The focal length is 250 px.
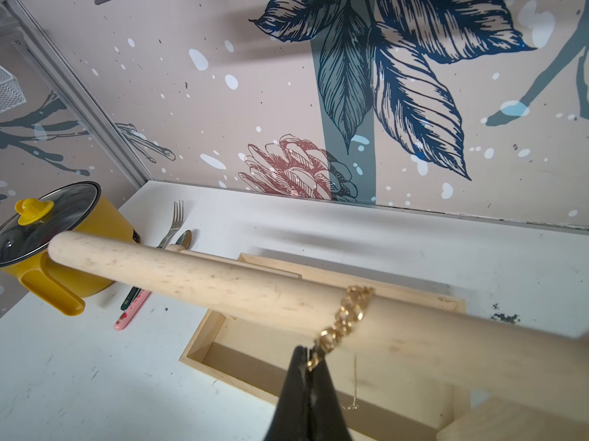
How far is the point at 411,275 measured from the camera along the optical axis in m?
0.337

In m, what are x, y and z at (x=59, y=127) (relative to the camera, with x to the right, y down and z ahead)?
(-0.510, -0.189, 0.565)

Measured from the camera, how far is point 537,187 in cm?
33.2

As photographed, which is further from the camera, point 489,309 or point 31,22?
point 31,22

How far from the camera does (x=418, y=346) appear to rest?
6.8cm

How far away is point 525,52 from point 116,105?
724 millimetres

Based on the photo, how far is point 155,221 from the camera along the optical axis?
0.559 meters

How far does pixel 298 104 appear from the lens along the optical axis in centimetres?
40.1

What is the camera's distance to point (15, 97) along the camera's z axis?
1.435 ft

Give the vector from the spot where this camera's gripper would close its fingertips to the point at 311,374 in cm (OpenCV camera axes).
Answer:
(0.0, -0.4, -1.7)

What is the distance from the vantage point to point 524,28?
0.240 meters

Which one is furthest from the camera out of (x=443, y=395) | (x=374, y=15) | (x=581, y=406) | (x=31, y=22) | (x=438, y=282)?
(x=31, y=22)

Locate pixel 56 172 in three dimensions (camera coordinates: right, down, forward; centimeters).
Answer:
(-52.1, -9.8, 57.2)

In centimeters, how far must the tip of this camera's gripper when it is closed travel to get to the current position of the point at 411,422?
22.6

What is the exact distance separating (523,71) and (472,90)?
0.048 m

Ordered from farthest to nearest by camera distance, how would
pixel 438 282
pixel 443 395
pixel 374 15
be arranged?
pixel 438 282
pixel 374 15
pixel 443 395

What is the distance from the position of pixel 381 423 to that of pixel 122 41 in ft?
2.152

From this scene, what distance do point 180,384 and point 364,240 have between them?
313mm

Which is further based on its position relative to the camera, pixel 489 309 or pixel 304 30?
pixel 304 30

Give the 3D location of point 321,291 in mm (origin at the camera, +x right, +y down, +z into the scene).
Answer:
(9, 22, 82)

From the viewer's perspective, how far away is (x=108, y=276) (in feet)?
0.393

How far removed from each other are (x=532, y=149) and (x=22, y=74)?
876mm

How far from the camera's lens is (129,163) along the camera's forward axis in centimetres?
67.8

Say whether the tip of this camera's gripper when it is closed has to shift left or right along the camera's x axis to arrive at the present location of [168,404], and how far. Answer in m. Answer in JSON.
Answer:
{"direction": "left", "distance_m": 0.158}

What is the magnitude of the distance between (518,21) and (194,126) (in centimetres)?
52.0

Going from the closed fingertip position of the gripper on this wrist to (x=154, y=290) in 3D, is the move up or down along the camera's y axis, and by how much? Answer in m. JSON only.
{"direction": "up", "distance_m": 0.022}

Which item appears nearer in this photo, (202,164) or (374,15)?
(374,15)
